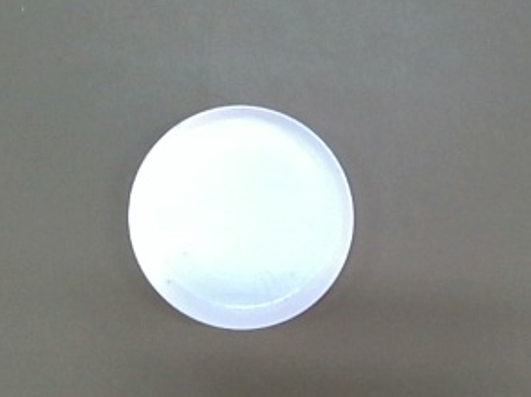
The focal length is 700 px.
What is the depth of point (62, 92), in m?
0.582
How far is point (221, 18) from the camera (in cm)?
57.1
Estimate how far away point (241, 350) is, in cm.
60.5
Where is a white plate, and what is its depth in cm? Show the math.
Location: (241, 221)
Edges: (129, 217), (353, 217)
Size in the image = 353 - 129 = 224 px
Real size ≈ 18.5 cm
Depth = focal length × real size / size in the image = 700 × 18.5 / 224 = 57.8 cm
